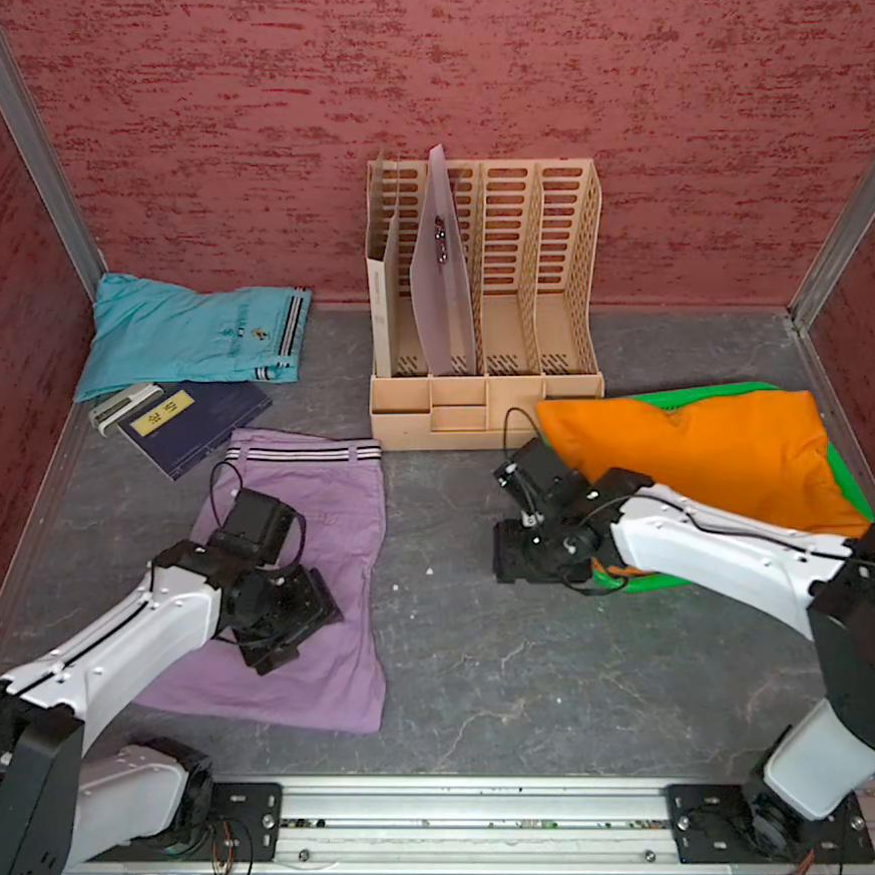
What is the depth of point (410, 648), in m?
0.877
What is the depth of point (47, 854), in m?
0.432
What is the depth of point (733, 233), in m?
1.154
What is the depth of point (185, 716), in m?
0.820
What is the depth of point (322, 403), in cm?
111.0
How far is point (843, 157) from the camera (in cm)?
104.5
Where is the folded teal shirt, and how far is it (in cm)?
(144, 333), 115.5 cm
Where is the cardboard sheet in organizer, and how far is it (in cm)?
(383, 278), 87.3 cm
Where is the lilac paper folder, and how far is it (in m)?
(444, 333), 1.191 m
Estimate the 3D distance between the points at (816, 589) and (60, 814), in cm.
49.2
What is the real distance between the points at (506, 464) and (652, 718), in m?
0.368
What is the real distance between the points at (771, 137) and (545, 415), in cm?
51.2
